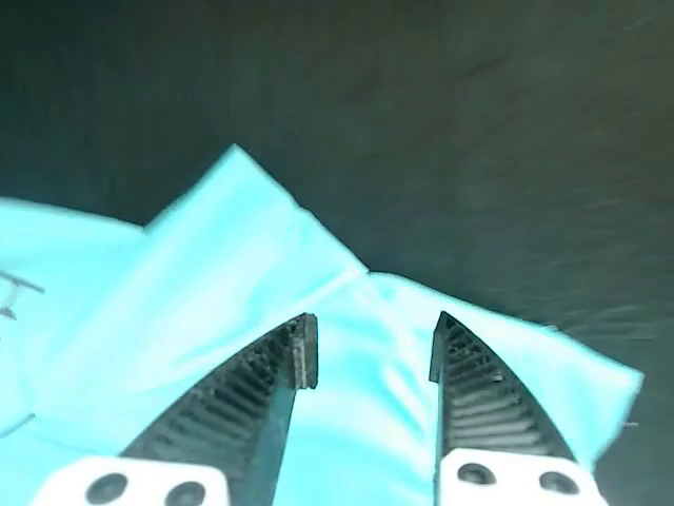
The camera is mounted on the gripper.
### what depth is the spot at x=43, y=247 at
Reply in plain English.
From the lens, the spot at x=43, y=247 is about 21.5 centimetres away.

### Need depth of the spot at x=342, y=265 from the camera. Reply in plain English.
The depth of the spot at x=342, y=265 is 20.8 centimetres.

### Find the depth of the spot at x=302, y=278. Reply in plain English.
The spot at x=302, y=278 has a depth from the camera of 21.1 centimetres.

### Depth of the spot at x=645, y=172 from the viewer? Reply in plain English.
The estimated depth of the spot at x=645, y=172 from the camera is 20.1 centimetres.

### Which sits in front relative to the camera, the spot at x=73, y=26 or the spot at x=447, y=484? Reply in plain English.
Of the spot at x=73, y=26 and the spot at x=447, y=484, the one in front from the camera's view is the spot at x=447, y=484.

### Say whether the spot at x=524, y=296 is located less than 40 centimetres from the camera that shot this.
Yes

